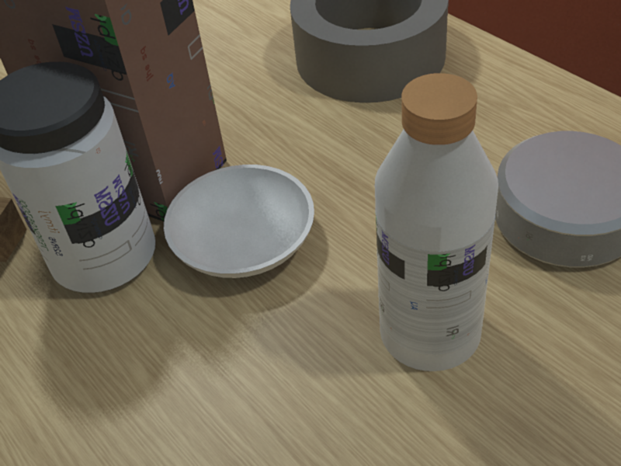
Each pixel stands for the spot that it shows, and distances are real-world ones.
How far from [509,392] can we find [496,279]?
74 millimetres

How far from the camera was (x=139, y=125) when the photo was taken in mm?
454

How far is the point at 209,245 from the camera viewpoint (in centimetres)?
49.2

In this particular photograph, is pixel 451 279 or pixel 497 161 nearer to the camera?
pixel 451 279

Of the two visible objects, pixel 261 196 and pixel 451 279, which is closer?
pixel 451 279

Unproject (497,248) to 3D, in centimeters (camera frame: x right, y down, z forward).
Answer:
(10.9, 0.9, 47.6)

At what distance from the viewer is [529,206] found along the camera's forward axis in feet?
1.473

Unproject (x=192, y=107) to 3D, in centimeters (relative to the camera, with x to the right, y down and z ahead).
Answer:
(-7.1, -7.6, 49.3)

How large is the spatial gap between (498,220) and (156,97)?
0.686 ft

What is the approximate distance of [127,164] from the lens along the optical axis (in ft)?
1.457

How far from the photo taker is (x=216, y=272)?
0.454 m

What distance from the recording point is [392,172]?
0.349 metres

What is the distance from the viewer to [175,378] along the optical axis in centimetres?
43.4

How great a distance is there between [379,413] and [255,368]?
71mm

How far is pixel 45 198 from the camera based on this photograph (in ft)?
1.366

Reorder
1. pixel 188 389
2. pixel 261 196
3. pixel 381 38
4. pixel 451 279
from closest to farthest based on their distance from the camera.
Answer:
pixel 451 279 < pixel 188 389 < pixel 261 196 < pixel 381 38

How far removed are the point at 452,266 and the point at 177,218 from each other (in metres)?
0.195

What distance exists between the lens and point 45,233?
0.439 meters

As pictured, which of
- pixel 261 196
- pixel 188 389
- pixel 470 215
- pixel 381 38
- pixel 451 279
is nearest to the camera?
pixel 470 215

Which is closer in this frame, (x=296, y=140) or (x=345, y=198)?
(x=345, y=198)

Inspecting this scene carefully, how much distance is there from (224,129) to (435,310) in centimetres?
24.7

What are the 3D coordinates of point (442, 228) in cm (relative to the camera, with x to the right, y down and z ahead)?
(5.6, -0.2, 34.5)

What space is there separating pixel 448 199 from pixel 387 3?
32.6 cm
